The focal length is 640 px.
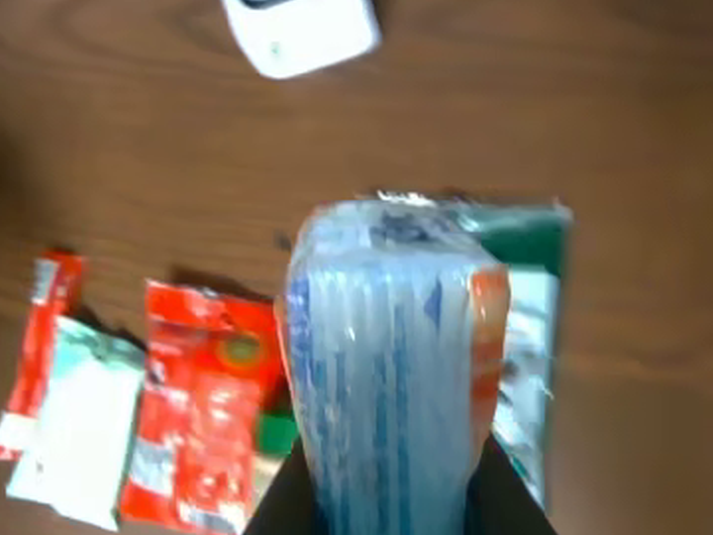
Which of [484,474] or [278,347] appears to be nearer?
[484,474]

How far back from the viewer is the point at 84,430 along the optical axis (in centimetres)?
45.9

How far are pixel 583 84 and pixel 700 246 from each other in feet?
0.437

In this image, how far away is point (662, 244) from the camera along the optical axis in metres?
0.411

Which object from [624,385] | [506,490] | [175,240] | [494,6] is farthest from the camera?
[175,240]

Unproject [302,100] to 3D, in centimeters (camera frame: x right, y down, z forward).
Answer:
(-4.0, -12.4, 47.2)

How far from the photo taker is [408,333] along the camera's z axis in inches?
2.80

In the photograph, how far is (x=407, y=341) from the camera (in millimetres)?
71

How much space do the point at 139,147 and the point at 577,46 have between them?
332 millimetres

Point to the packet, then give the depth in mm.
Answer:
(391, 377), 72 mm

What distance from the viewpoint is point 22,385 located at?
1.605 feet

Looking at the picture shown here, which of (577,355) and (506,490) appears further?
(577,355)

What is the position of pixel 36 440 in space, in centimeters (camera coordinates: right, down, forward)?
(-22.6, 12.2, 46.8)

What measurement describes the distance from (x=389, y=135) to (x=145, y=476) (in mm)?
287

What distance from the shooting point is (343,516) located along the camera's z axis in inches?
2.96

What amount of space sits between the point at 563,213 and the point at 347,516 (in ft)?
1.256

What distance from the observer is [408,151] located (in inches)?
17.79

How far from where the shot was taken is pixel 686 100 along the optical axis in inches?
16.37
